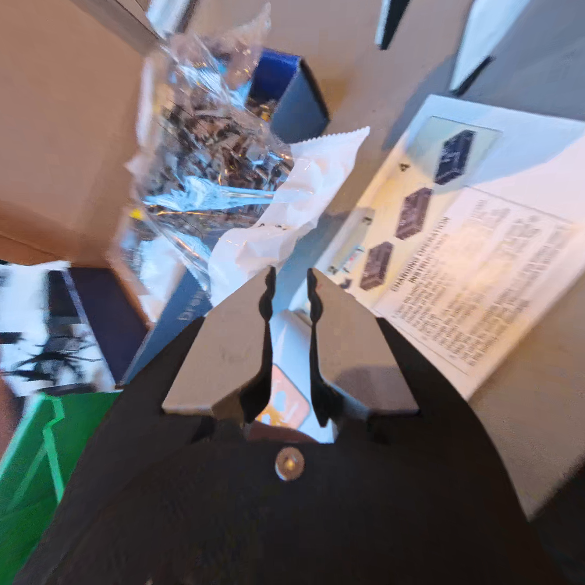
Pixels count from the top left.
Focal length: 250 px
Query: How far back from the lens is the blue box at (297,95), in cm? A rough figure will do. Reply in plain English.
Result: From the viewpoint of this photo, the blue box at (297,95) is 19 centimetres away.
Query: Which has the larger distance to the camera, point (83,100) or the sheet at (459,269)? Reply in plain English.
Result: Depth comparison of point (83,100) and the sheet at (459,269): the farther is point (83,100).
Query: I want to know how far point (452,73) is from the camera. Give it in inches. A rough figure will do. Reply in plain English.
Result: The estimated depth of point (452,73) from the camera is 7 inches.
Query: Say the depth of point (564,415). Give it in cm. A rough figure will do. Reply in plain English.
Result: The estimated depth of point (564,415) from the camera is 13 centimetres.
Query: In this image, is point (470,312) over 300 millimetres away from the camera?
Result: no
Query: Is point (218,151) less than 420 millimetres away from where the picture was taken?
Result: yes
